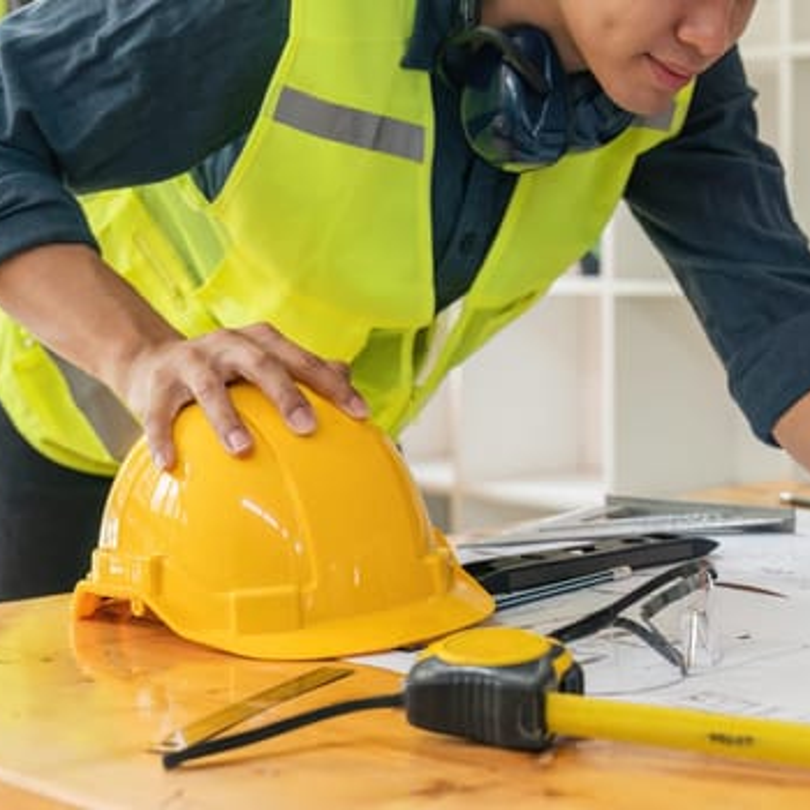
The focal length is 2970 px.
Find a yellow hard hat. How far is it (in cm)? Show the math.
Pixel: (278, 542)
Opposite edges: (102, 519), (487, 593)
Size in the image = sqrt((487 - 102)^2 + (593 - 519)^2) = 392 px
Actual size ≈ 27.0 cm
Distance = focal length * actual size / size in the image = 2970 * 27.0 / 392 = 204.6 cm
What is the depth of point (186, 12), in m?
2.188
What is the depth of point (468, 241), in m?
2.457
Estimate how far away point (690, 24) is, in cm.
227.5
